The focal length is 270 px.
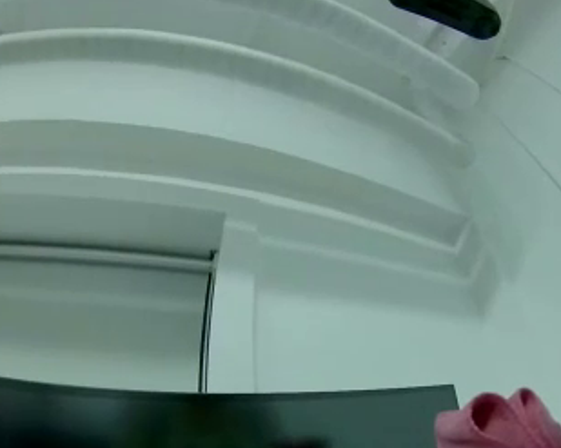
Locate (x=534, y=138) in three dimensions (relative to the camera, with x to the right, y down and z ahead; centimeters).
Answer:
(103.1, -47.3, 90.1)

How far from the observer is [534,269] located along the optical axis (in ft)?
2.39

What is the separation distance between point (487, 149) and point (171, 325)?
1542 mm

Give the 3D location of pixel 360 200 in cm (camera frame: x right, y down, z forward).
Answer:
(29.7, -9.9, 105.4)

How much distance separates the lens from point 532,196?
0.83 meters

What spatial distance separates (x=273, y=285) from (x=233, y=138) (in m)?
0.49

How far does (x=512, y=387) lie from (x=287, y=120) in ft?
4.32

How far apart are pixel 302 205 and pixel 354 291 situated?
333 millimetres

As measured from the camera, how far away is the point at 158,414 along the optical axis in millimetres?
205

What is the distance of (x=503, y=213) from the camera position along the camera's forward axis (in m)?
0.95

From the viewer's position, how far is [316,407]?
0.24 meters

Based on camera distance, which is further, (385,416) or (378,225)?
(378,225)

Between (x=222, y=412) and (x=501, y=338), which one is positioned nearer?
(x=222, y=412)

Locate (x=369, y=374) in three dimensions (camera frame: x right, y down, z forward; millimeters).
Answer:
(215, 387, 611)

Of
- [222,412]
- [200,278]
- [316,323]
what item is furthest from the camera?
[200,278]

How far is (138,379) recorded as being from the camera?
669mm

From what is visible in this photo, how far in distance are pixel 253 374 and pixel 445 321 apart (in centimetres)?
70.8

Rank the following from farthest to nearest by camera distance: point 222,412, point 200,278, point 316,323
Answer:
point 200,278, point 316,323, point 222,412

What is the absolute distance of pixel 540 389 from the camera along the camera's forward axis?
522 millimetres

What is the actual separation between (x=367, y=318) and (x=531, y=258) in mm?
710

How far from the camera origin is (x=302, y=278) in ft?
2.54

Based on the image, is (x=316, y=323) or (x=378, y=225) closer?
(x=316, y=323)

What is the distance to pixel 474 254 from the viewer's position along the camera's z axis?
1036 mm
